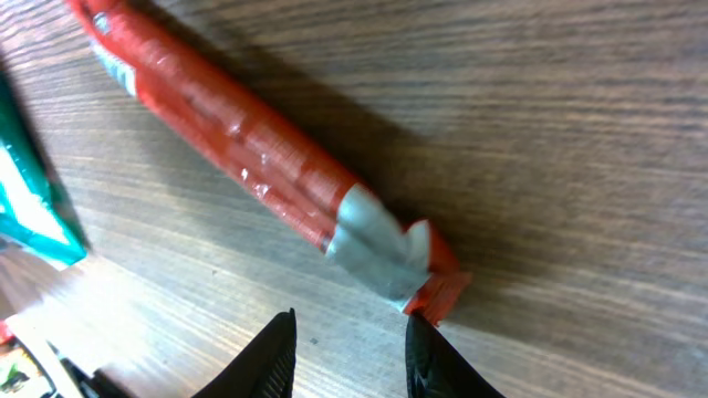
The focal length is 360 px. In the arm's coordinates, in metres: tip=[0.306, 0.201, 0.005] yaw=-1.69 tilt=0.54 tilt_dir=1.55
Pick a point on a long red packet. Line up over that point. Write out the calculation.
Long red packet: pixel (402, 261)
Going straight down, the gripper lands at: (378, 292)
Error right in the picture ≈ 0.011 m
Error up in the picture ≈ 0.023 m
Picture right, in the arm's axes = (cos(yaw), sin(yaw)) = (cos(-1.69), sin(-1.69)) = (-0.119, -0.993)
Picture up, in the arm's axes = (-sin(yaw), cos(yaw)) = (0.993, -0.119)
Move = error right × picture right + error up × picture up = 0.011 × (-0.119, -0.993) + 0.023 × (0.993, -0.119) = (0.022, -0.014) m
Goal = tip + move = (0.306, 0.201) + (0.022, -0.014) = (0.328, 0.187) m
Length of the move = √(0.022² + (-0.014)²) = 0.026 m
Lined up before moving (within 0.02 m)? 0.026 ≥ 0.02, so no
